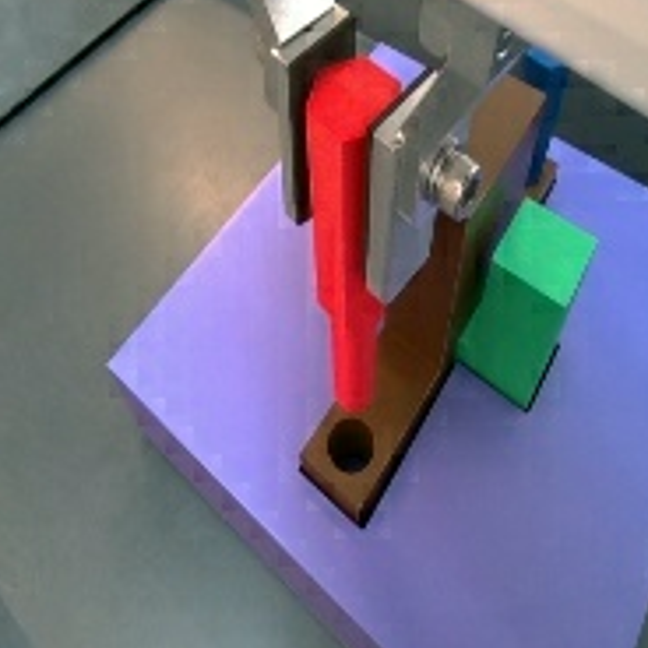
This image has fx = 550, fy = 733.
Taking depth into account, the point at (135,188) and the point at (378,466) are 25.2 centimeters apart.
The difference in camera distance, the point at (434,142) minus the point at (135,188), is -27.1 centimeters.
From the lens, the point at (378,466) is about 21.9 centimeters away.
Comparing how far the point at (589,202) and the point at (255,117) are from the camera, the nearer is the point at (589,202).
